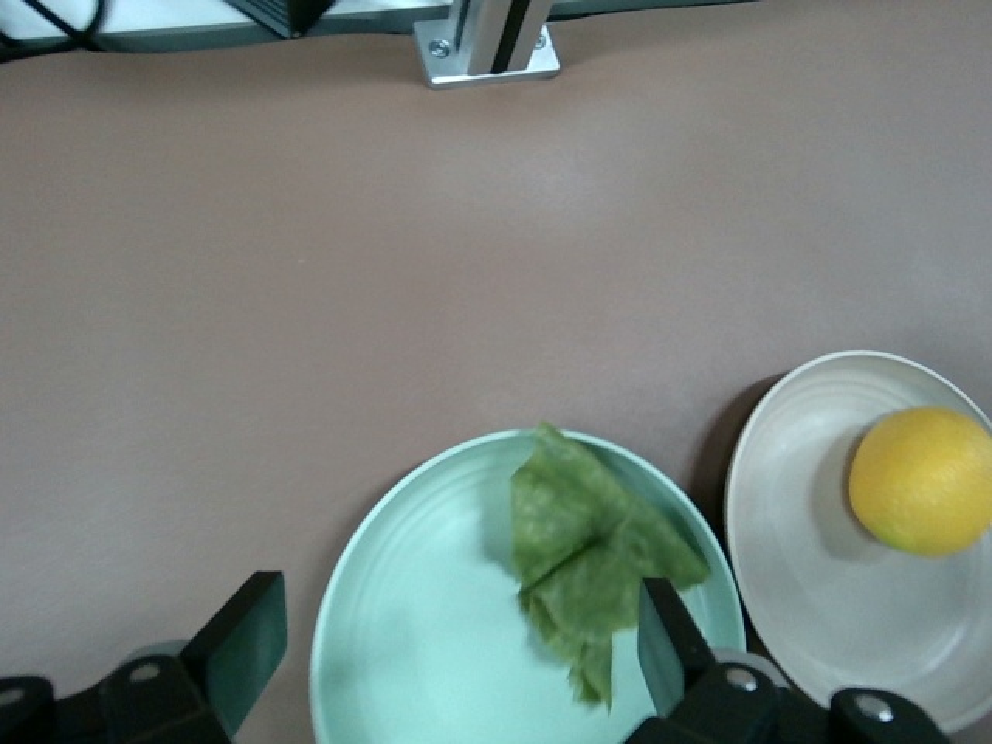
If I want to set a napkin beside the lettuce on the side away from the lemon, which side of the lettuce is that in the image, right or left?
left
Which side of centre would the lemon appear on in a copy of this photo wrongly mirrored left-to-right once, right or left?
left
